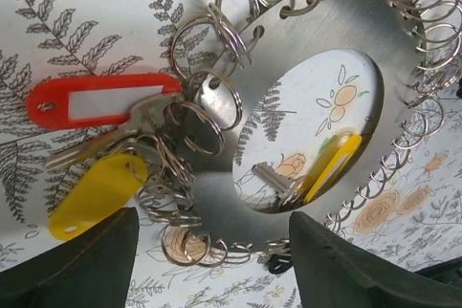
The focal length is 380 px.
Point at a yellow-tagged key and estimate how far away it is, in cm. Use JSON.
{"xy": [111, 183], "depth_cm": 14.0}
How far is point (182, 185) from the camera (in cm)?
15.4
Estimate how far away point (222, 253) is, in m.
0.212
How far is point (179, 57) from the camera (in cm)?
12.7
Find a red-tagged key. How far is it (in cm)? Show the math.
Pixel: (62, 103)
Edges: (26, 106), (152, 96)
Span in pixels = sqrt((152 - 26)^2 + (106 - 96)^2) = 126 px
True span: about 3.9 cm
Depth = focal length * true span / span in pixels = 380 * 3.9 / 126 = 11.8 cm
